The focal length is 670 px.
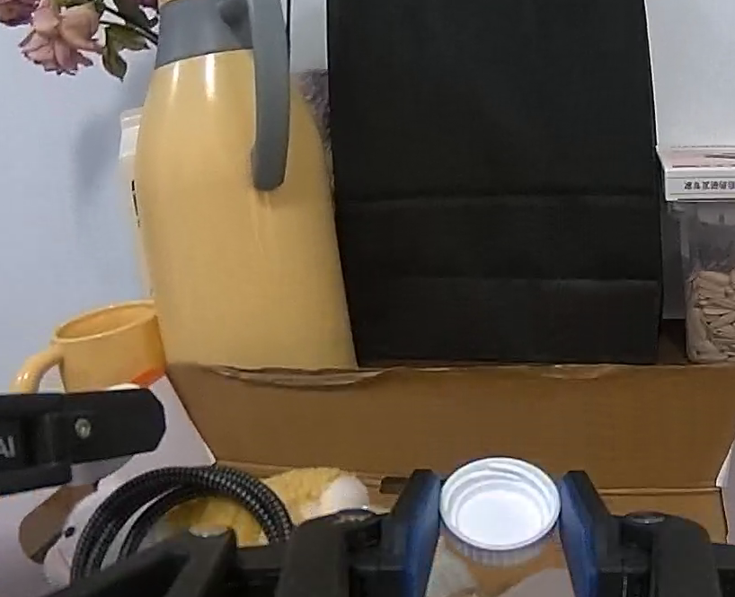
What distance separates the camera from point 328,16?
50.8 cm

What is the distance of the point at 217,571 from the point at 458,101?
0.444m

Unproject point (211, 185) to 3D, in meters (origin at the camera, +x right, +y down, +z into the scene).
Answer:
(-0.099, -0.070, 0.410)

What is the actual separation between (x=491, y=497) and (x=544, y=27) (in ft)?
1.310

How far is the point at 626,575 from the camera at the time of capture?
86 millimetres

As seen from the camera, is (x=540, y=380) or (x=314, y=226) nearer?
(x=540, y=380)

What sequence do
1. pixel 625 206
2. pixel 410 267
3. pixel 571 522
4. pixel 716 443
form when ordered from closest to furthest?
1. pixel 571 522
2. pixel 716 443
3. pixel 625 206
4. pixel 410 267

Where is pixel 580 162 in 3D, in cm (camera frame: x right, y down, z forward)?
(14.6, -9.6, 44.2)

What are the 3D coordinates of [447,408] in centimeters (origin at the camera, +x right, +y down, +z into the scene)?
(3.8, 5.4, 32.3)

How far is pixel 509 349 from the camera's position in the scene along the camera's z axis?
0.500m

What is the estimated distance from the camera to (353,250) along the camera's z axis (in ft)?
1.781

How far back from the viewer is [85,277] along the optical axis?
0.861 m

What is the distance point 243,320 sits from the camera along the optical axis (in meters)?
0.431

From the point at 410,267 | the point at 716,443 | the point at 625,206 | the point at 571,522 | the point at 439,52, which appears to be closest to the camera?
the point at 571,522

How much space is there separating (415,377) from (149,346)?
0.786 ft

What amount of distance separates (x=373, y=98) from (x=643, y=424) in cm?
33.2

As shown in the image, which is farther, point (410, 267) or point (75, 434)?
point (410, 267)

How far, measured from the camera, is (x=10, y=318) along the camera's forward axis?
3.194 feet

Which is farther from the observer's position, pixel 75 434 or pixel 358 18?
pixel 358 18

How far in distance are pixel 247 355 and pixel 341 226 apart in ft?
0.504

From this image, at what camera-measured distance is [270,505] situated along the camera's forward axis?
20.9cm

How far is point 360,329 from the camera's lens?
55.6 cm

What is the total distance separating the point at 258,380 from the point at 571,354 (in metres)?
0.241
